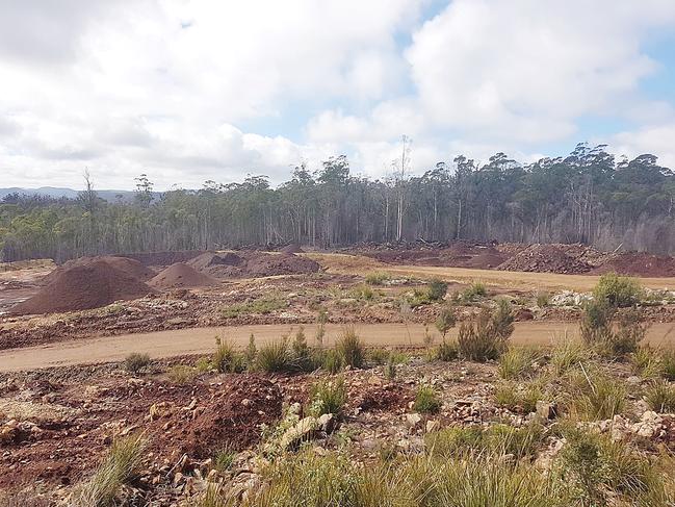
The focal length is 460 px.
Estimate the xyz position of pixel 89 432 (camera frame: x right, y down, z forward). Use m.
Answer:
(-3.50, 2.53, 6.56)

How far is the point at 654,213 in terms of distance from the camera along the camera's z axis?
59.8 m

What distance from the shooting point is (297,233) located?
68555mm

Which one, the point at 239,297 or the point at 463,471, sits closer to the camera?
the point at 463,471

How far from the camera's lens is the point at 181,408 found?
7.02 metres

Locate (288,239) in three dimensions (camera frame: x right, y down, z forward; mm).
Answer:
(-7293, -2011, 69116)

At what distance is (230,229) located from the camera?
6979 cm

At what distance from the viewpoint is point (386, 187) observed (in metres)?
74.8

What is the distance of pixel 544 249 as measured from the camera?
123 ft

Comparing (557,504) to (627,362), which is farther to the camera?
(627,362)

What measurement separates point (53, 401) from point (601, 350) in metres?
10.9

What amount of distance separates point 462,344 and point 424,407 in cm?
406

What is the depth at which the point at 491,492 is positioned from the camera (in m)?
3.31

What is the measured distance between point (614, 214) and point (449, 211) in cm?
2172

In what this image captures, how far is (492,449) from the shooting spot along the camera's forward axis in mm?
4510

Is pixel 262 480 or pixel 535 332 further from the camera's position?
pixel 535 332

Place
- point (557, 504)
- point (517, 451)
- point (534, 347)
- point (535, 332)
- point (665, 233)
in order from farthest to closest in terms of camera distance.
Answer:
point (665, 233)
point (535, 332)
point (534, 347)
point (517, 451)
point (557, 504)

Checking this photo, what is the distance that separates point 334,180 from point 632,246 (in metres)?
42.0

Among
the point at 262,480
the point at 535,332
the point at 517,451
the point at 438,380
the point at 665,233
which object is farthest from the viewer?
the point at 665,233

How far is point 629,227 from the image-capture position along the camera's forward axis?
55.7 metres

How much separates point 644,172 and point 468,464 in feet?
278

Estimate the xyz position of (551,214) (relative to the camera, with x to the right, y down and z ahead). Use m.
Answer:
(30.89, -5.55, 66.98)

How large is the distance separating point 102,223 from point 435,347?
62.9 meters
